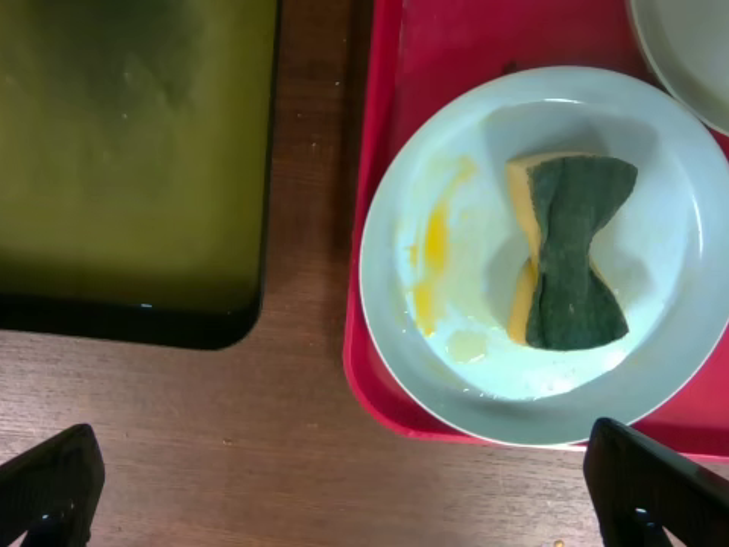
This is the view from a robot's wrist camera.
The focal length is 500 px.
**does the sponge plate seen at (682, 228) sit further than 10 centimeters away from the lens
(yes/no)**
yes

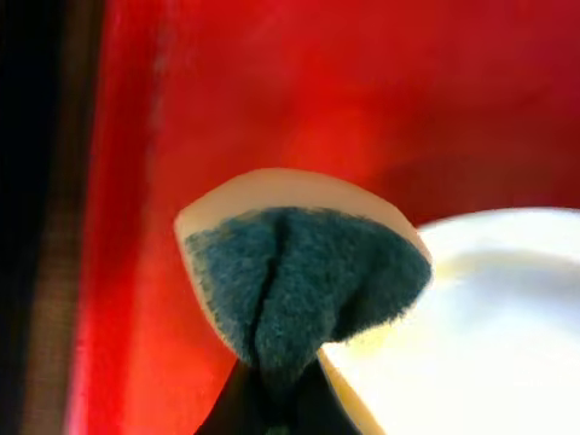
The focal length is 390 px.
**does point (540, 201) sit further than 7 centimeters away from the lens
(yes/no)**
yes

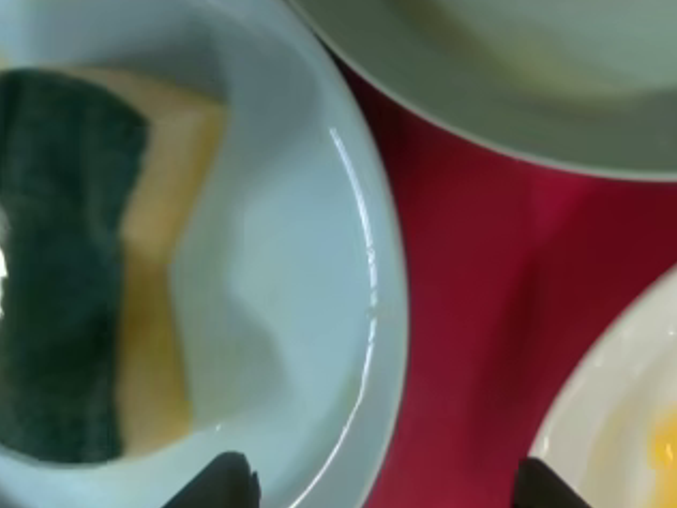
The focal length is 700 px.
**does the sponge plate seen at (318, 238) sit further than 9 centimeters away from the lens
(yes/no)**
yes

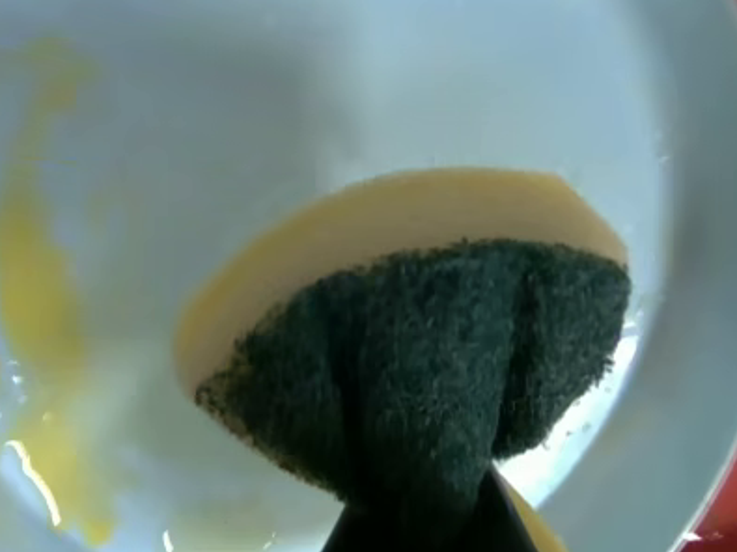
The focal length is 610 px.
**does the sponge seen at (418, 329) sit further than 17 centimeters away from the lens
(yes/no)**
no

